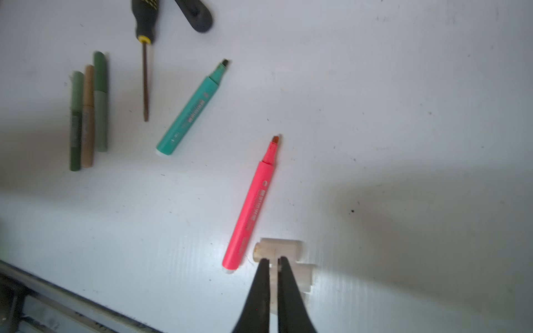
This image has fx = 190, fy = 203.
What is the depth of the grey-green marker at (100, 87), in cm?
25.9
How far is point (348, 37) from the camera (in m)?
0.17
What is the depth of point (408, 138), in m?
0.15
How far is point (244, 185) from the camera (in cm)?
18.0
